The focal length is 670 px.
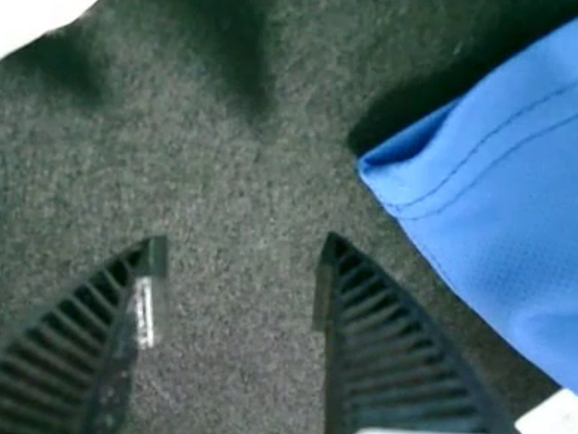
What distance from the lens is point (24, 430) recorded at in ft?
0.273

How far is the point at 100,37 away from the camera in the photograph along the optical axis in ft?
0.518

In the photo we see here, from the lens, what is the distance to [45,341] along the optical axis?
3.78 inches

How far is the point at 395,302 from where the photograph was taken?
0.365 ft

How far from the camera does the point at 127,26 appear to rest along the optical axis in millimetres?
157

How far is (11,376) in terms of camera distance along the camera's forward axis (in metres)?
0.089

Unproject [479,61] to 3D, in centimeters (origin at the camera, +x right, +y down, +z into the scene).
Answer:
(4.5, -3.7, 16.5)

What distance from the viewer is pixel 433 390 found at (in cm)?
9.4

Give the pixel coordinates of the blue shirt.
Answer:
[568,229]

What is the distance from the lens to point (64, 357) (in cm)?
9.4
